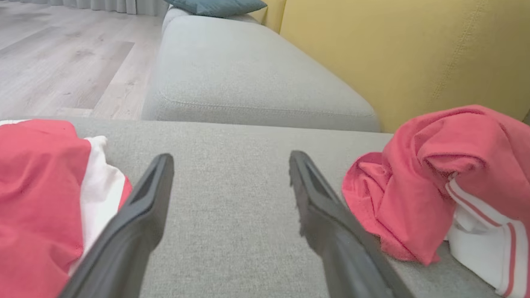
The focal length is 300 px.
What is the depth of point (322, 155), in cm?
39.5
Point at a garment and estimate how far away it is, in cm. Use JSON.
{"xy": [461, 182], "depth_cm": 22.6}
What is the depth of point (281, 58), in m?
0.91
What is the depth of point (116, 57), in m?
1.89
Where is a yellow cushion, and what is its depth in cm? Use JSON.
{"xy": [439, 37], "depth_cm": 61.1}
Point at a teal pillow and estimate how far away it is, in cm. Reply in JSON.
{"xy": [209, 0], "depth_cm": 159.2}
